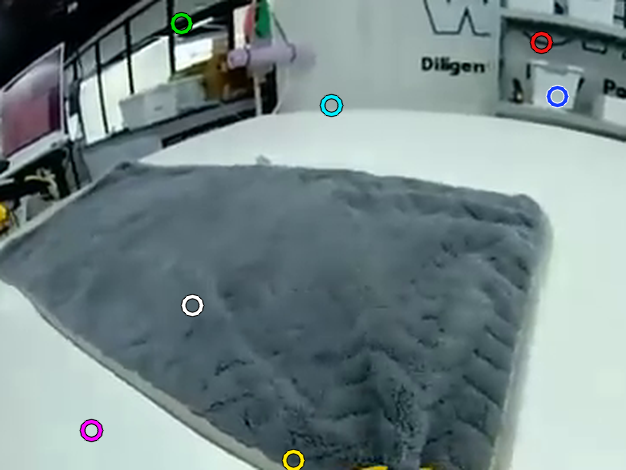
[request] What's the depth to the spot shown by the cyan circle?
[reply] 275.7 cm
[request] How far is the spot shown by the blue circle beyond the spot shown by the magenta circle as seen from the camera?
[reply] 152.8 cm
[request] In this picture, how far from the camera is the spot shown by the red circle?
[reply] 189.4 cm
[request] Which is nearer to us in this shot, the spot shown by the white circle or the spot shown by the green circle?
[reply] the spot shown by the white circle
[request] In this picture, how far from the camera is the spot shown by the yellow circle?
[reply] 11.7 cm
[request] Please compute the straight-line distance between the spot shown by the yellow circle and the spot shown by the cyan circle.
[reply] 286.1 cm
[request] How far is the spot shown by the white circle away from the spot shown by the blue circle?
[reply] 221.0 cm
